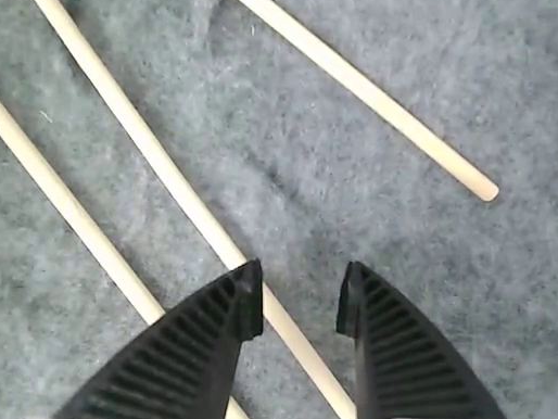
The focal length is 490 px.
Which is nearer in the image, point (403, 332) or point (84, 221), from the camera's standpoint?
point (403, 332)

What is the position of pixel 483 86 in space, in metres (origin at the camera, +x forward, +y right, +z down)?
(0.142, 0.060, -0.036)

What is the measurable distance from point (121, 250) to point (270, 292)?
1.76 inches

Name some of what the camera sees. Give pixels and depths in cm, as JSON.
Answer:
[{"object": "grey carpet", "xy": [507, 71], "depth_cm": 14.2}, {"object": "outer chopstick", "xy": [41, 168], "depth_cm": 14.3}]

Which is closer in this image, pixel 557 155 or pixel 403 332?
pixel 403 332

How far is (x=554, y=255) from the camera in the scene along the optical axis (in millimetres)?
141

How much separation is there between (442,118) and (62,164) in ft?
0.36

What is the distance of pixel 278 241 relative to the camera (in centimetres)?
14.2

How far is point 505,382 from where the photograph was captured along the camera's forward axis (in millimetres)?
140

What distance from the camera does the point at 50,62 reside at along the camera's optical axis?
14.4cm

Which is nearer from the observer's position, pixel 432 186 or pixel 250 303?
pixel 250 303

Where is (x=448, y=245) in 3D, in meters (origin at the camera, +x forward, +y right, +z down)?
(0.142, 0.050, 0.011)

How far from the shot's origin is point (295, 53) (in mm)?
143

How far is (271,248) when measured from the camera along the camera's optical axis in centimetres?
14.2

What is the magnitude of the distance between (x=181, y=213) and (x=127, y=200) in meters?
0.02

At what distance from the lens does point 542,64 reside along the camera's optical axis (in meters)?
0.14

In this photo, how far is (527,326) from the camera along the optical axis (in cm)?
14.1

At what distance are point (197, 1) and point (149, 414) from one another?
112 mm
